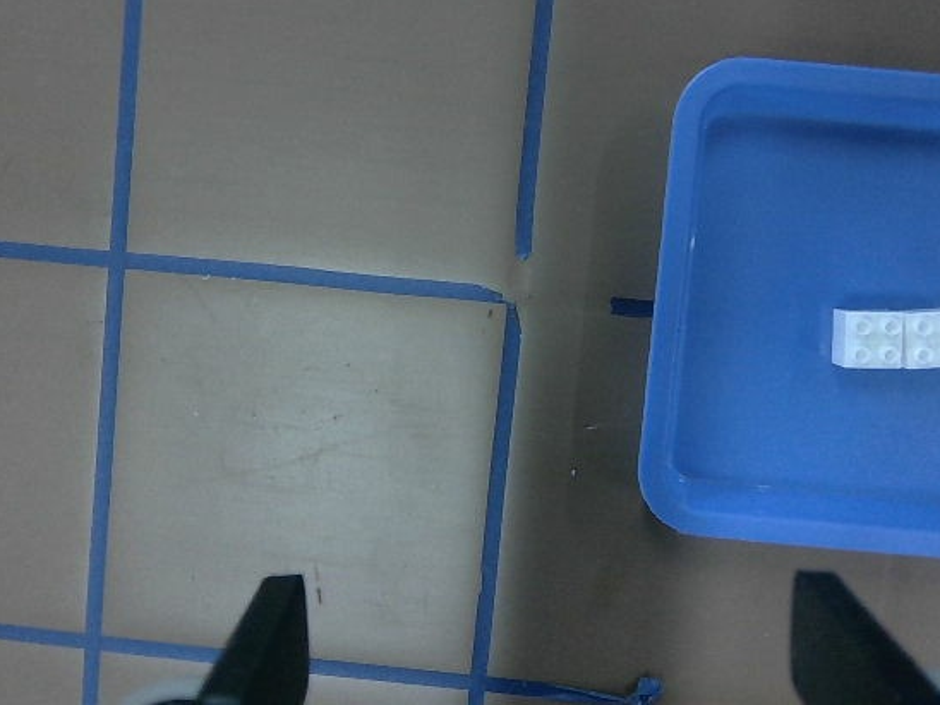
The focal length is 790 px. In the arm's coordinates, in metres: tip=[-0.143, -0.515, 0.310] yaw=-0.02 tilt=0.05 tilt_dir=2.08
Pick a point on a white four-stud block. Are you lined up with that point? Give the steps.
White four-stud block: pixel (916, 340)
Going straight down, the gripper lands at: (526, 359)
Error right in the image ≈ 0.220 m
Error up in the image ≈ 0.012 m
Image right, in the arm's axes = (cos(yaw), sin(yaw)) = (cos(-0.02), sin(-0.02)) = (1.000, -0.020)
Image up, in the arm's axes = (-sin(yaw), cos(yaw)) = (0.020, 1.000)
Move = error right * image right + error up * image up = 0.220 * (1.000, -0.020) + 0.012 * (0.020, 1.000) = (0.220, 0.008) m
Target = tip + move = (-0.143, -0.515) + (0.220, 0.008) = (0.077, -0.507) m
Length of the move = sqrt(0.220^2 + 0.008^2) = 0.220 m
Lined up (within 0.02 m)? 0.220 >= 0.02, so no
